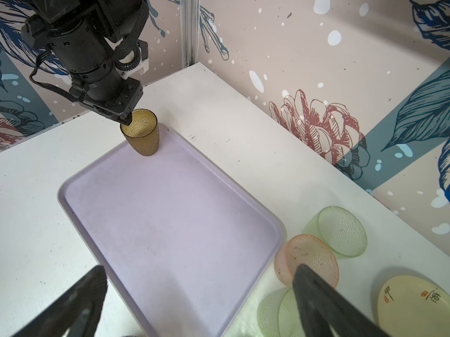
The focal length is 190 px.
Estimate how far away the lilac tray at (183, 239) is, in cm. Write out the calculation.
Actual size ≈ 38.7 cm
Edges: (121, 143), (237, 313)
Apparent size = √((237 − 121)² + (313 − 143)²) = 206 px
Depth = focal length × actual size ÷ apparent size = 190 × 38.7 ÷ 206 = 35.7 cm
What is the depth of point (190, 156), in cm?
44.1
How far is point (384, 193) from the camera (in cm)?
40.7
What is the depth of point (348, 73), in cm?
36.3
